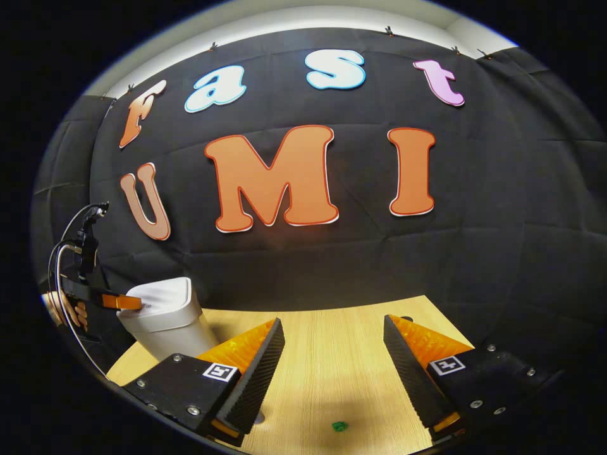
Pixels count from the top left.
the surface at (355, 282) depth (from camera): 63 centimetres
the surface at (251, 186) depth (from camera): 55 centimetres
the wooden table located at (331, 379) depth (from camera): 36 centimetres
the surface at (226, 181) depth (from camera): 55 centimetres
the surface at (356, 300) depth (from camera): 65 centimetres
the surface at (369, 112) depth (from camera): 48 centimetres
